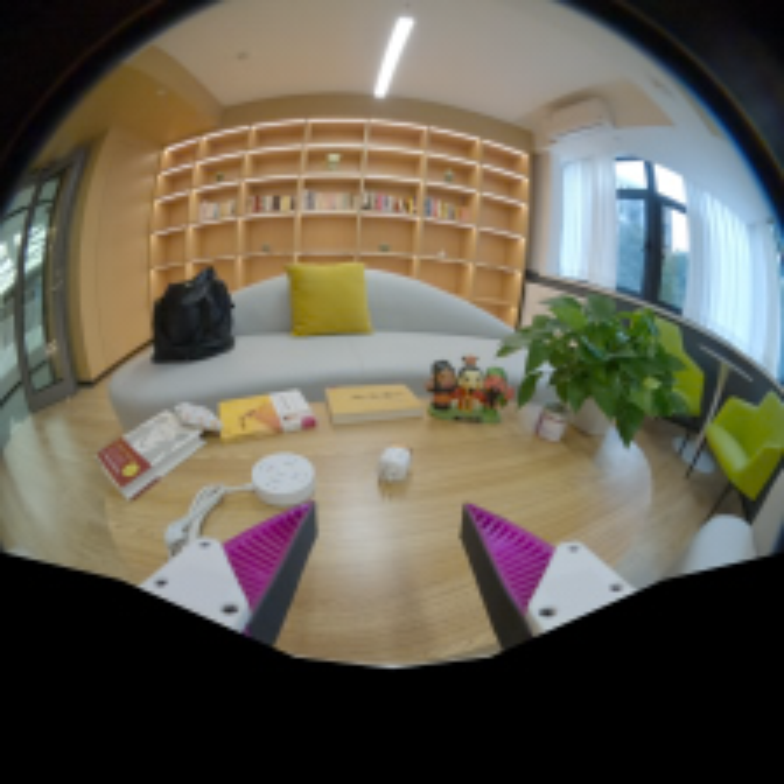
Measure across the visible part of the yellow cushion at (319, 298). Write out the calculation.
True span ≈ 35.6 cm
Endpoints: (293, 300), (367, 295)
Apparent span = sqrt((367 - 293)^2 + (300 - 295)^2) = 74 px
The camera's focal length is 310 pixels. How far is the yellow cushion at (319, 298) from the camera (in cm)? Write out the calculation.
Distance from the camera = focal length * true span / apparent span = 310 * 35.6 / 74 = 149.1 cm
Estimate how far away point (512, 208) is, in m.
2.734
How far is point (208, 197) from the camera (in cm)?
212.0
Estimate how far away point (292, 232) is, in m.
2.523
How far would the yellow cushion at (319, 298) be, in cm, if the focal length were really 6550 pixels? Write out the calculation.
Distance from the camera = focal length * true span / apparent span = 6550 * 35.6 / 74 = 3151.1 cm
